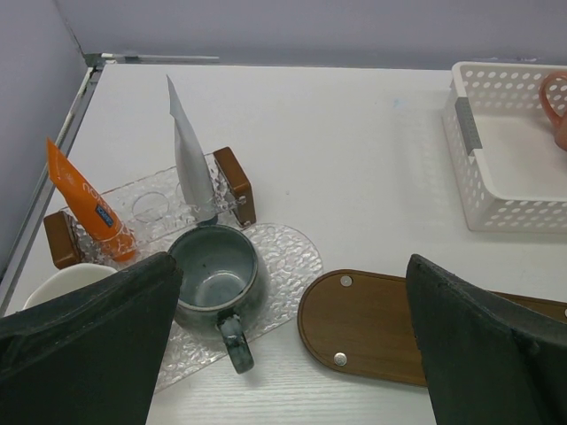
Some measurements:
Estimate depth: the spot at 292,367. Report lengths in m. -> 0.366 metres
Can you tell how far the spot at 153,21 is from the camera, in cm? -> 58.1 centimetres
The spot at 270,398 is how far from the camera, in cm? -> 35.3 centimetres
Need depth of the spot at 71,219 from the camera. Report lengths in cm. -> 38.1 centimetres
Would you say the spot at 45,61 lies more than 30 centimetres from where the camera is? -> Yes
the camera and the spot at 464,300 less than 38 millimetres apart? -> No
